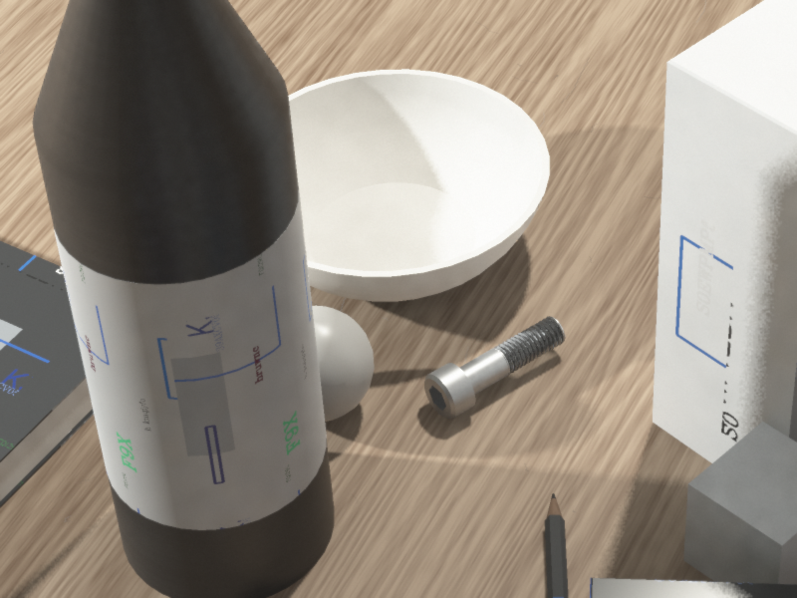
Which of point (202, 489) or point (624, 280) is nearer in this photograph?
point (202, 489)

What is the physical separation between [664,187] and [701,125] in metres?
0.04

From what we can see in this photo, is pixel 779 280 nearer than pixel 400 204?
Yes

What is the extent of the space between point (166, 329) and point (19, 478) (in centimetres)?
16.2

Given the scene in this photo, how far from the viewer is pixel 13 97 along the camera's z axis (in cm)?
94.4

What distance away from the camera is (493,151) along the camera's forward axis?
2.834 feet

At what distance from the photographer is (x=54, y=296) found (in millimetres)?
816

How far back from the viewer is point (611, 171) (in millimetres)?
884

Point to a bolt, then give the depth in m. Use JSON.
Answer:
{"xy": [489, 368], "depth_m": 0.784}

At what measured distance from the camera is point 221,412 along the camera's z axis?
0.66m

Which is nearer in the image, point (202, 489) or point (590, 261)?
point (202, 489)

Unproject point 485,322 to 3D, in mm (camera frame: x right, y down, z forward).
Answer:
(34, 9, 822)

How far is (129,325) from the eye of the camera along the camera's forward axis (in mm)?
638

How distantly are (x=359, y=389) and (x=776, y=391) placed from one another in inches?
6.02

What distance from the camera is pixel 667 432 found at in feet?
2.54

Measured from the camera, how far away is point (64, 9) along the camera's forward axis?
99.2cm

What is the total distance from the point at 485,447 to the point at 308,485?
0.291ft

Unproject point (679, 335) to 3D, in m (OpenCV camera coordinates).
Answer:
(0.098, 0.013, 0.736)
